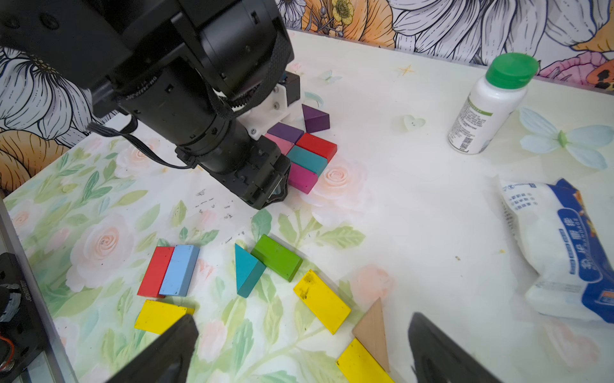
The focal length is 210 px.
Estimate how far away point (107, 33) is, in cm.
11.4
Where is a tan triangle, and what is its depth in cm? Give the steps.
Position in the image: (369, 333)
Endpoints: (356, 338), (385, 334)
Apparent span = √((385 - 356)² + (338 - 334)²) = 29 px
Actual span ≈ 2.6 cm
Distance from the camera = focal length · actual span / apparent span = 210 · 2.6 / 29 = 18.8 cm
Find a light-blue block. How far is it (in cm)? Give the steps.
Position in the image: (176, 283)
Endpoints: (167, 267), (192, 274)
Apparent span = √((192 - 167)² + (274 - 267)²) = 26 px
Actual span ≈ 3.2 cm
Distance from the camera = focal length · actual span / apparent span = 210 · 3.2 / 26 = 25.8 cm
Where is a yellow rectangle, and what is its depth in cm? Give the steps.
Position in the image: (312, 290)
Endpoints: (312, 311), (332, 291)
Apparent span = √((332 - 312)² + (311 - 291)²) = 28 px
Actual span ≈ 2.9 cm
Distance from the camera = focal length · actual span / apparent span = 210 · 2.9 / 28 = 21.8 cm
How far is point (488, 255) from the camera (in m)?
0.239
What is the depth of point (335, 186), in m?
0.313
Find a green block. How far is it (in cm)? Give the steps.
Position in the image: (278, 258)
Endpoints: (256, 244), (296, 271)
Apparent span = √((296 - 256)² + (271 - 244)²) = 48 px
Actual span ≈ 6.1 cm
Distance from the camera = focal length · actual span / apparent span = 210 · 6.1 / 48 = 26.7 cm
